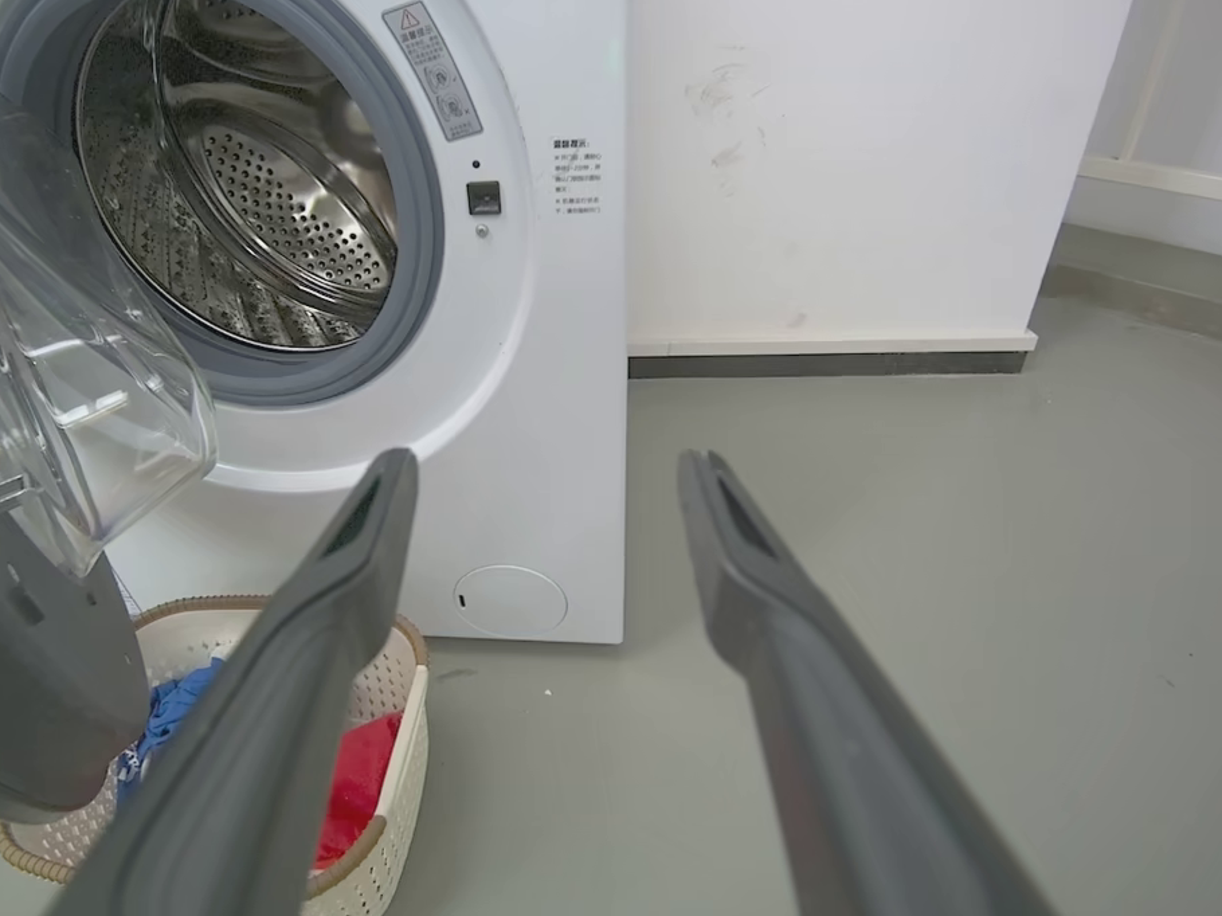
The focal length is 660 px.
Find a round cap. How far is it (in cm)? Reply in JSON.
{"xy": [510, 601], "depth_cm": 66.1}
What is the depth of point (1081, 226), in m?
1.414
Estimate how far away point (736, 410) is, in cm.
107.2
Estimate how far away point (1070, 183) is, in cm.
94.4
